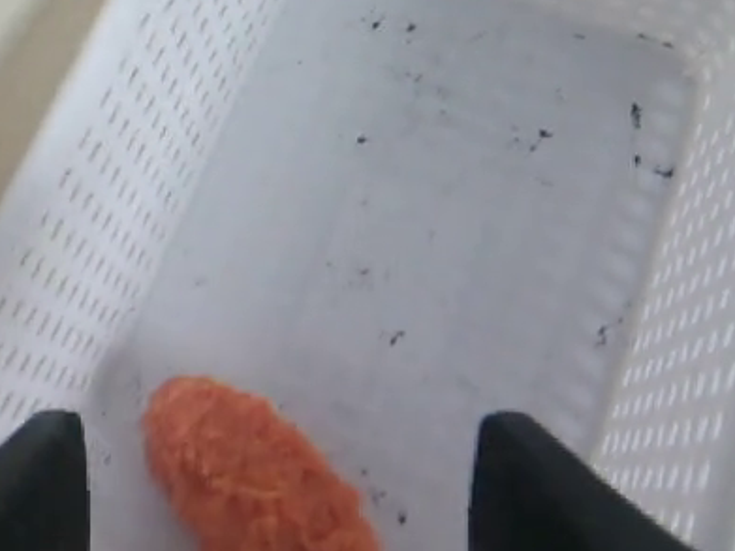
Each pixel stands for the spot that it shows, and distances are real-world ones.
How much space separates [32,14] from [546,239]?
14.8 cm

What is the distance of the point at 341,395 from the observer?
0.828ft

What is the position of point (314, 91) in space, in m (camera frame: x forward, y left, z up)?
(0.275, 0.016, 0.055)

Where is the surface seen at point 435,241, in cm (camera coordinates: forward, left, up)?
(26.3, -1.9, 1.0)

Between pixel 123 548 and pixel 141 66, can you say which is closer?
pixel 141 66

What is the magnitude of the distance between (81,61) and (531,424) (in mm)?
119

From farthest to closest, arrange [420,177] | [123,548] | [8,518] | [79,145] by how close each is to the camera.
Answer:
[420,177] → [123,548] → [79,145] → [8,518]

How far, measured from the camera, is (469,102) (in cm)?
27.4

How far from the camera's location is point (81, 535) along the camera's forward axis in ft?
0.372

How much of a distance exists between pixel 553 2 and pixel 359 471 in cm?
14.7

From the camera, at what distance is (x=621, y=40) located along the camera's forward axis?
0.280 meters

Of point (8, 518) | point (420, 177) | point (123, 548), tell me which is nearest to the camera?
point (8, 518)

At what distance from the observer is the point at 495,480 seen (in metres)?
0.112

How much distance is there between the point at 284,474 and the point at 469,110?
11.9 centimetres

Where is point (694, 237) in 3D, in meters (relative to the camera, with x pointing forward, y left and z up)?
(0.239, -0.080, 0.010)

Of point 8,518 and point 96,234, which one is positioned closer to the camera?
point 8,518

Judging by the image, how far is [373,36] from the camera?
280 millimetres

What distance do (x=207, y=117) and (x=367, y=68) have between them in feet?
0.175

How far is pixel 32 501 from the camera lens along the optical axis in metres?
0.093

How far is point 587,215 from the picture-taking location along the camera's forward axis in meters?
0.266

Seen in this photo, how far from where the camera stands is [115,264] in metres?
0.228

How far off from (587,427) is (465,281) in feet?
0.161
